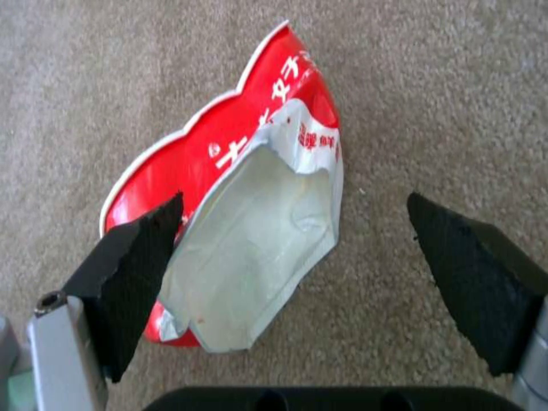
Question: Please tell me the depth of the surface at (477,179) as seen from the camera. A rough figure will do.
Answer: 0.14 m

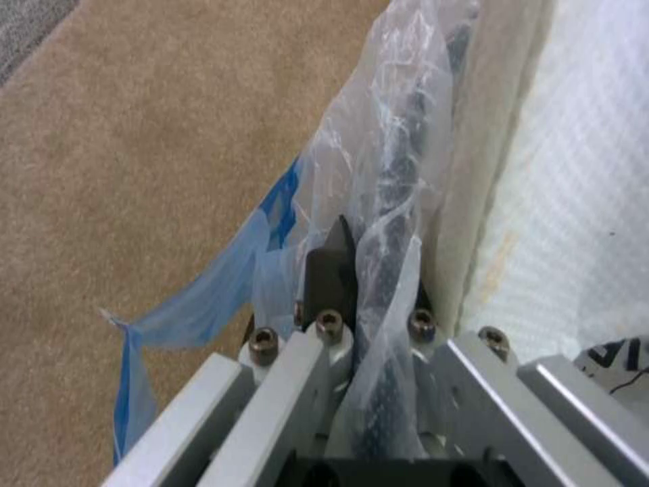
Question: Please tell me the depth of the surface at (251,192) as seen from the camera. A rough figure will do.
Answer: 0.39 m

